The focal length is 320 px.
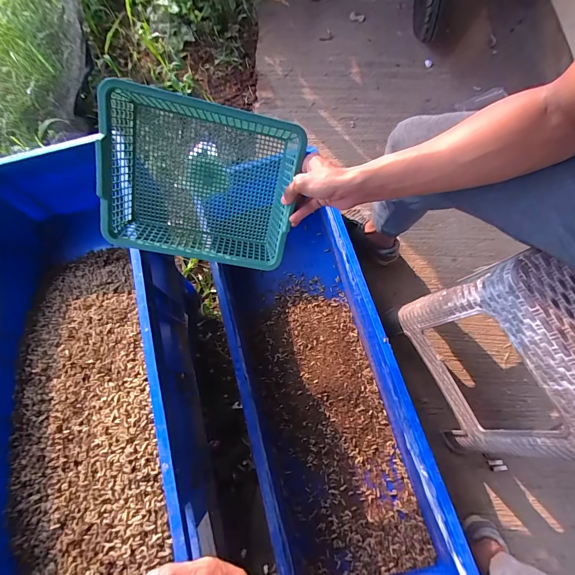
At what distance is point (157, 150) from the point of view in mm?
527

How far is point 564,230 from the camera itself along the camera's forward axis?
1.278ft

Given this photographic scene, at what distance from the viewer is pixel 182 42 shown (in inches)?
47.63

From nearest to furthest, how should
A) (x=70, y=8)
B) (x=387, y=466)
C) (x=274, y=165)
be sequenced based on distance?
(x=274, y=165)
(x=387, y=466)
(x=70, y=8)

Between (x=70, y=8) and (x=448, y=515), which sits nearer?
(x=448, y=515)

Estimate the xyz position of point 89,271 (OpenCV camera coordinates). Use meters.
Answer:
(-0.443, -0.037, 0.722)

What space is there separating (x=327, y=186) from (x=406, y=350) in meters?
0.562

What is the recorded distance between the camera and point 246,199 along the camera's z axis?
1.903 feet

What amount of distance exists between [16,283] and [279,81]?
1015mm

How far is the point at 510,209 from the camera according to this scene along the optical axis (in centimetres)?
42.4

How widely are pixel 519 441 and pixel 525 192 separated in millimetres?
408

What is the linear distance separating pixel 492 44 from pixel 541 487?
1441 millimetres

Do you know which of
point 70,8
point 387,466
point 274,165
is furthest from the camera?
point 70,8

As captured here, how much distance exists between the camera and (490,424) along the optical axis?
2.651 ft

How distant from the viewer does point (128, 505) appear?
0.526 m

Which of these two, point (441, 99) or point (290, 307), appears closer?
point (290, 307)

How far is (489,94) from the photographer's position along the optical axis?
1090mm

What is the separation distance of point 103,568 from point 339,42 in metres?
1.618

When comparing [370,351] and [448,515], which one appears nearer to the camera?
[448,515]

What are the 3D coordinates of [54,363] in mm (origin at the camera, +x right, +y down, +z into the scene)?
(-445, 145, 616)

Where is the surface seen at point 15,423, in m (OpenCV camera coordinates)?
(-0.491, 0.245, 0.583)

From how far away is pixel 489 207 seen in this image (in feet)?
1.451

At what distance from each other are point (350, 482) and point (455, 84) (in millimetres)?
1285
